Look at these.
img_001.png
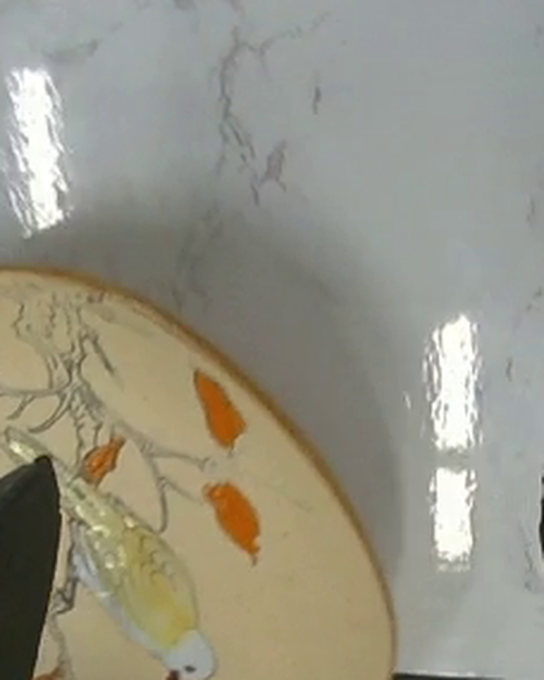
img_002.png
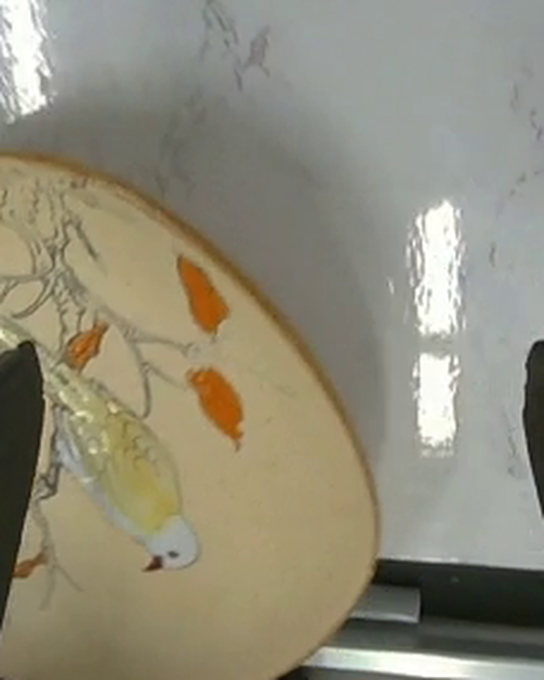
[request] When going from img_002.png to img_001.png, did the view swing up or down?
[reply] Up.
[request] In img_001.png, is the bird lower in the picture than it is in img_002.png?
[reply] Yes.
